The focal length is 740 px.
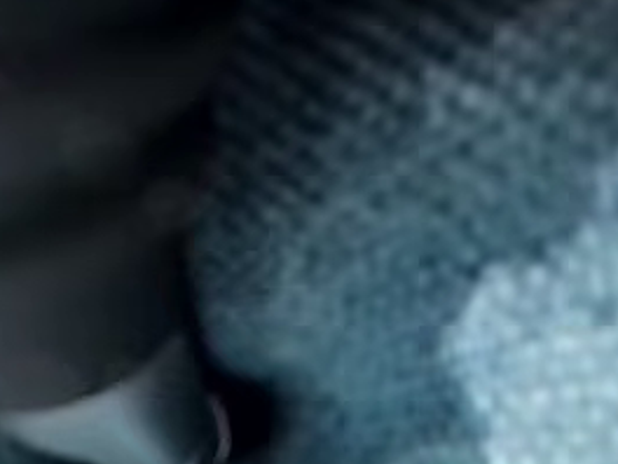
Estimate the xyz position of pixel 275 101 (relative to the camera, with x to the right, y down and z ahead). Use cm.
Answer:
(-0.3, -1.4, 8.3)

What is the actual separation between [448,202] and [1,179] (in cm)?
3.9

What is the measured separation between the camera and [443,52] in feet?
0.236

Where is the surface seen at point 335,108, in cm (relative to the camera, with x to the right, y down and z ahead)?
(0.3, -1.3, 7.9)

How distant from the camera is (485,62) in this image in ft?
0.227

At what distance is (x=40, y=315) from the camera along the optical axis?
0.072m

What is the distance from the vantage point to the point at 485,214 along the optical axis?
69 mm

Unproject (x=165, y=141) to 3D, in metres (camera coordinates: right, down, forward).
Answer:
(-0.013, -0.008, 0.071)

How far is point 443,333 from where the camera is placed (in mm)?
73

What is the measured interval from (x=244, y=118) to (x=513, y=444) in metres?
0.045

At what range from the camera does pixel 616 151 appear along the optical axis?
0.061 metres

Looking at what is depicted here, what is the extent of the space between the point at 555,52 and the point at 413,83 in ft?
0.047

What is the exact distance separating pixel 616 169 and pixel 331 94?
0.102 ft

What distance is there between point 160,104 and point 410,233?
1.03 inches

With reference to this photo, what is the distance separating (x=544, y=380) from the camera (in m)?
0.063

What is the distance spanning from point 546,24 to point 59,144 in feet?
0.139

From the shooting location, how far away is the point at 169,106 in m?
0.067

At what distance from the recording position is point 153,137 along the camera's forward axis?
2.71 inches
